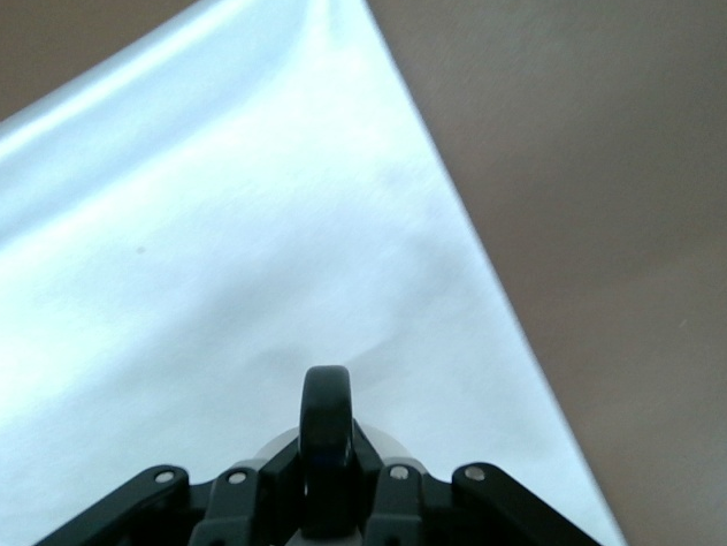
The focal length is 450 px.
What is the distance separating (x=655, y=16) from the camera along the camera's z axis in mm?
195

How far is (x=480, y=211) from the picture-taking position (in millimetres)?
216

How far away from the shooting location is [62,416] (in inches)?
9.38

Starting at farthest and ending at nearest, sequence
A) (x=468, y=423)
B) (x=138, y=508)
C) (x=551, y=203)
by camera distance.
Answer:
(x=468, y=423), (x=551, y=203), (x=138, y=508)

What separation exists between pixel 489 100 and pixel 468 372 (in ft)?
0.45

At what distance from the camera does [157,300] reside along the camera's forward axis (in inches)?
8.74

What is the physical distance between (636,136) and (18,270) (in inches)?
11.99

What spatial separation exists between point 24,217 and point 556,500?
320mm

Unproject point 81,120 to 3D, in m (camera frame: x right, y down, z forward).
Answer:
(-0.127, -0.069, 0.199)

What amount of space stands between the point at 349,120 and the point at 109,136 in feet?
0.36

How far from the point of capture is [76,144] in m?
0.20

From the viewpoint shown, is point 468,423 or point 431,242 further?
point 468,423

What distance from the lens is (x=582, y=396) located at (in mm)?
242

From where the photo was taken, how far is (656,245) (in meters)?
0.22

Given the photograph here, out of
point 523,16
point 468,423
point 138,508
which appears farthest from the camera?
point 468,423

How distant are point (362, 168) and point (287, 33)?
0.07 m

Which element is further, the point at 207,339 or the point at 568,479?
the point at 568,479

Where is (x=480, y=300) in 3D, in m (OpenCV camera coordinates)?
(0.059, 0.014, 0.226)

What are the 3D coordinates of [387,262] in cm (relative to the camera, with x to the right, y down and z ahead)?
(1.2, -0.5, 21.9)

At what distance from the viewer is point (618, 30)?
0.20 meters

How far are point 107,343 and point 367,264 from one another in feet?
0.46

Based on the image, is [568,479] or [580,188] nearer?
[580,188]

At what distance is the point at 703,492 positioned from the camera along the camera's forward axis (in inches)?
10.18
